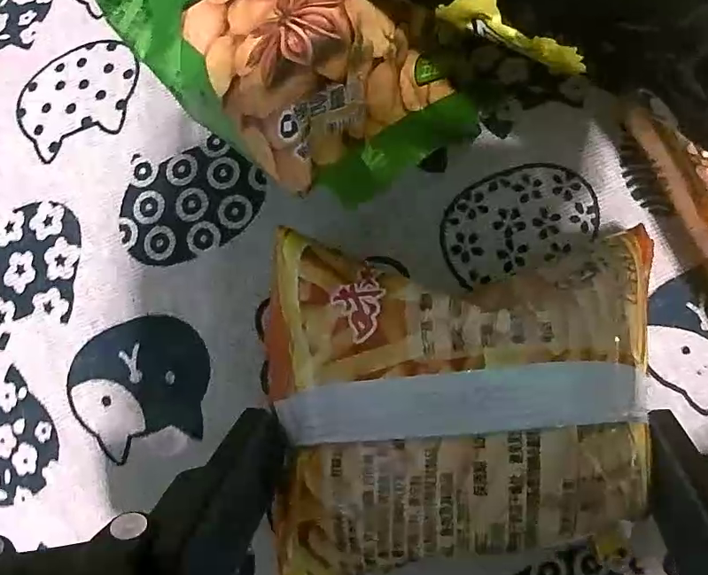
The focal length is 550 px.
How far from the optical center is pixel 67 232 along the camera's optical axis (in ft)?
0.442

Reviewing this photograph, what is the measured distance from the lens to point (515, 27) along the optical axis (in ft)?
0.255

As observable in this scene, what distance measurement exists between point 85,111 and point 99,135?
10 millimetres

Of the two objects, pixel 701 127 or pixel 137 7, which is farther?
pixel 137 7

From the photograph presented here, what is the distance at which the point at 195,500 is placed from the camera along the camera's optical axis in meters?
0.084

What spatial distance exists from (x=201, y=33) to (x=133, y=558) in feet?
0.317

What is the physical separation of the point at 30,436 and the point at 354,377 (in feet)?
0.316

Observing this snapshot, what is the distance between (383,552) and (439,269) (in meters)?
0.068

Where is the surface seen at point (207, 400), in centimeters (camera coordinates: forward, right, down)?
(12.9, -3.7, 2.7)

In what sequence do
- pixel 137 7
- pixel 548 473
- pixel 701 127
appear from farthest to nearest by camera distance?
pixel 137 7
pixel 548 473
pixel 701 127

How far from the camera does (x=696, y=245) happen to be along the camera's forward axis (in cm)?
12.2

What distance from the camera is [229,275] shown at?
0.134 m

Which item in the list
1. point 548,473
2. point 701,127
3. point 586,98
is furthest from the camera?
point 586,98

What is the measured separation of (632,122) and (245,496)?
122 mm

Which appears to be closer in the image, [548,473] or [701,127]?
[701,127]

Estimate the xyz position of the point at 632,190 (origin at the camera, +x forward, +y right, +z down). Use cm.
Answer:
(12.8, 7.3, -2.6)

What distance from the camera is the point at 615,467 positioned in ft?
0.279

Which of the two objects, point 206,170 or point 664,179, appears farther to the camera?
point 206,170

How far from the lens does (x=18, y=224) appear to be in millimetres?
134

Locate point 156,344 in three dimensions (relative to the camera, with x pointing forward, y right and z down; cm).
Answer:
(13.1, -5.1, 1.4)

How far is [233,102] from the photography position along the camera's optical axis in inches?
3.65

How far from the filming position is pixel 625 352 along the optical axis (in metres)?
0.090

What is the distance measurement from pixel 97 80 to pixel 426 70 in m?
0.100
